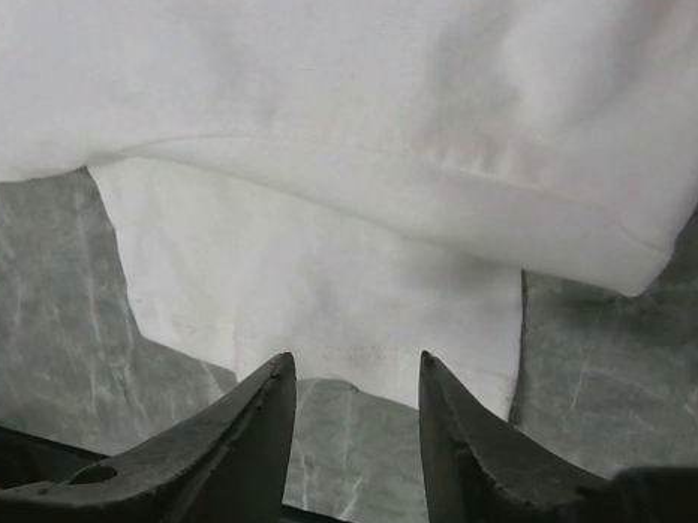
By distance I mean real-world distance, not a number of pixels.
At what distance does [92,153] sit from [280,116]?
101 millimetres

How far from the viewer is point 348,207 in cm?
16.5

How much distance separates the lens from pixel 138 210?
249 millimetres

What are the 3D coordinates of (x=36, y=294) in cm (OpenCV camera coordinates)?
(-17.7, 1.9, 33.9)

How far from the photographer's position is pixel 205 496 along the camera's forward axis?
0.242ft

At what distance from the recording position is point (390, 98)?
153 millimetres

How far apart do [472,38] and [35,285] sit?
0.944ft

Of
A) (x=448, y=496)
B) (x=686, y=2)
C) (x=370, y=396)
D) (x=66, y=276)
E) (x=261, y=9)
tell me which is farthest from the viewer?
(x=66, y=276)

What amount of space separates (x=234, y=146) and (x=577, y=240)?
4.09 inches

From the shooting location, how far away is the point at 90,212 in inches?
10.85

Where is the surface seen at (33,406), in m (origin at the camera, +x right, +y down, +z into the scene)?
(-0.217, 0.100, 0.407)

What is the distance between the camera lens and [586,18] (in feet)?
0.433

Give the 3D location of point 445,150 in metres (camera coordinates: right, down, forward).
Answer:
(0.024, -0.027, 0.147)

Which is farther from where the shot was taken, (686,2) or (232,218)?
(232,218)

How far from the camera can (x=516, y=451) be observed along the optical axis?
3.26 inches

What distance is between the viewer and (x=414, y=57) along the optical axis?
0.504 feet

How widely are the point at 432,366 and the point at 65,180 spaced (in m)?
0.219

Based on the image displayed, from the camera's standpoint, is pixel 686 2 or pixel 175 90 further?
pixel 175 90

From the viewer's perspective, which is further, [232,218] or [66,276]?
[66,276]

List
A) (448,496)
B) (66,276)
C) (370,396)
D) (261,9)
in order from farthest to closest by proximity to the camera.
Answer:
1. (66,276)
2. (370,396)
3. (261,9)
4. (448,496)

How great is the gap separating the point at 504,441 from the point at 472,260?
8.8cm

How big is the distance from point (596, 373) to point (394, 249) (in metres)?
0.070

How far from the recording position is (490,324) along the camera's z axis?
174 millimetres
